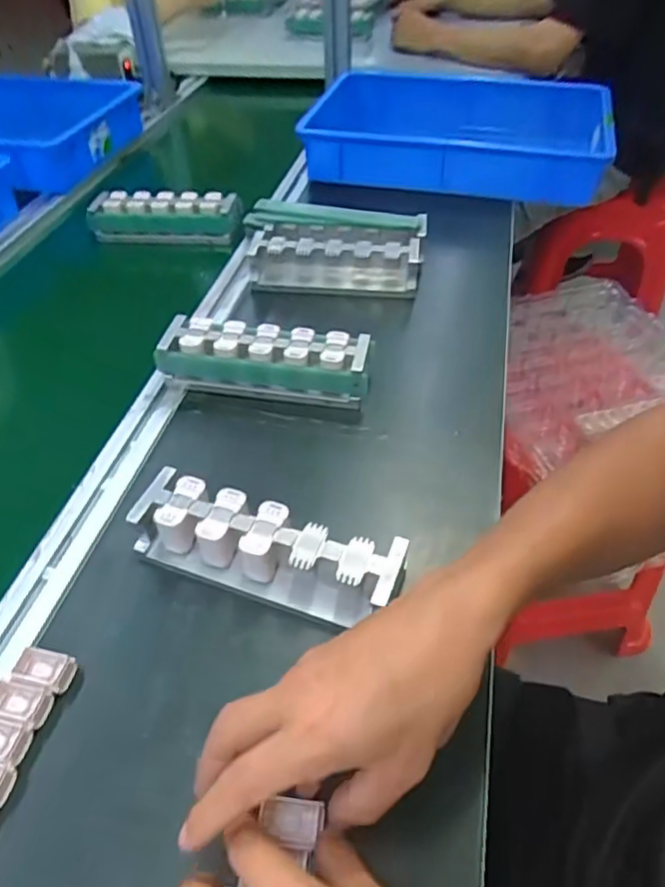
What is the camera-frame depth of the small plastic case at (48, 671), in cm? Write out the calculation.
Edge pixels: (19, 657), (73, 679)
Actual size parallel to the image plane: about 3.7 cm
Apparent size = sqrt((73 - 19)^2 + (679 - 657)^2) = 58 px
Focal length: about 610 px
Distance = focal length * actual size / apparent size = 610 * 3.7 / 58 = 38.9 cm
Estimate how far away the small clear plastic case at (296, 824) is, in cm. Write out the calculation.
Edge pixels: (258, 821), (324, 821)
Actual size parallel to the image plane: about 3.5 cm
Apparent size = 324 - 258 = 66 px
Distance = focal length * actual size / apparent size = 610 * 3.5 / 66 = 32.3 cm
